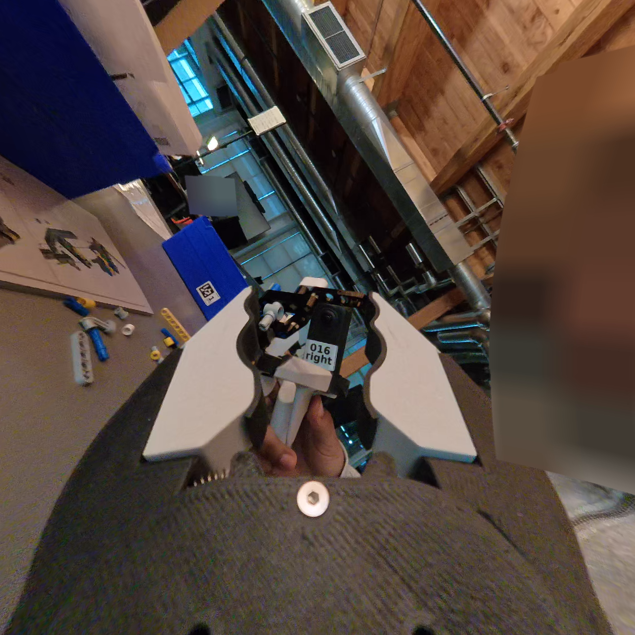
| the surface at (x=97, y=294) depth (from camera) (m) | 0.2 |
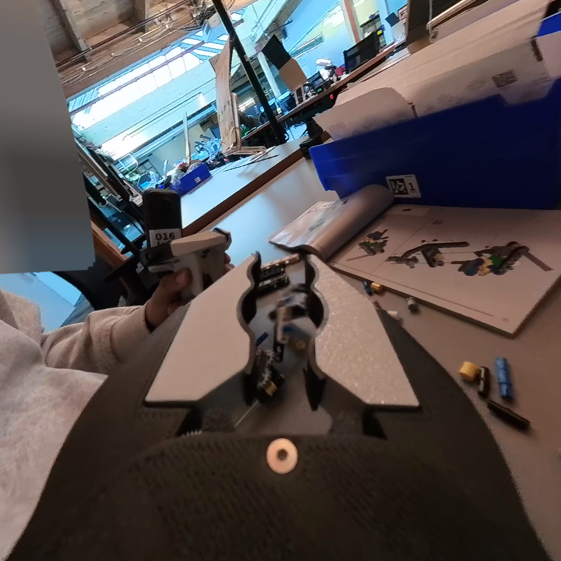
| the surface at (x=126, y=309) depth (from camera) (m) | 0.3 |
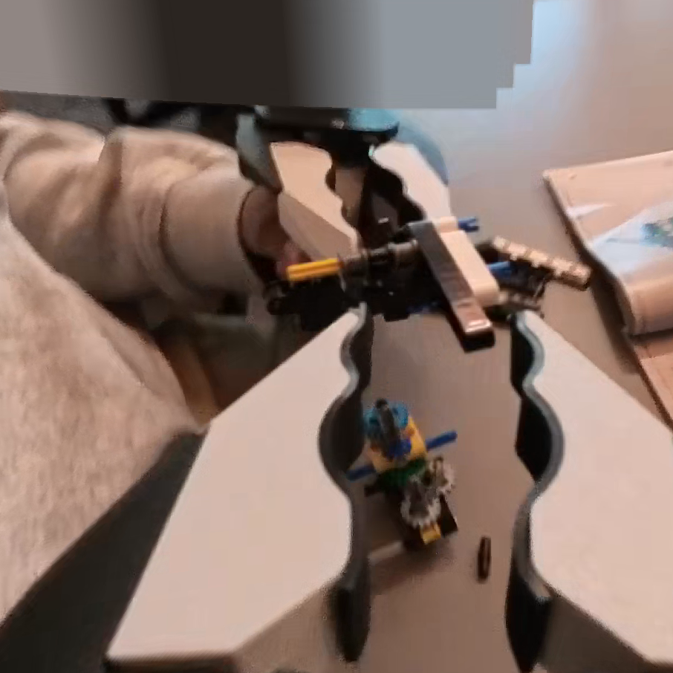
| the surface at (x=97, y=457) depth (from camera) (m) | 0.3 |
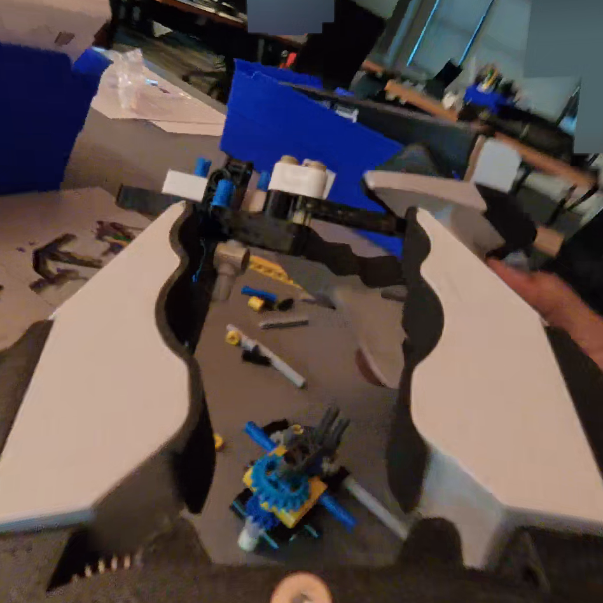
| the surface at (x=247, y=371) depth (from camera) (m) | 0.3 |
